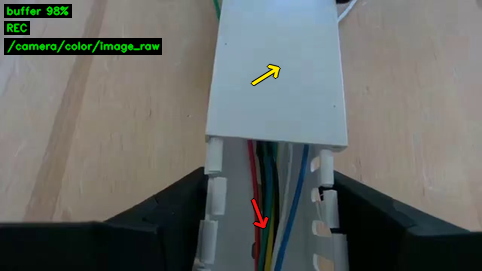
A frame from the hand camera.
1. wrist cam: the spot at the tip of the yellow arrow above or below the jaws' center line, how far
4.8cm up
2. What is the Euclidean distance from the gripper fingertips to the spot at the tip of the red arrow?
2.0cm
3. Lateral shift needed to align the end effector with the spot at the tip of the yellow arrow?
0.4cm right
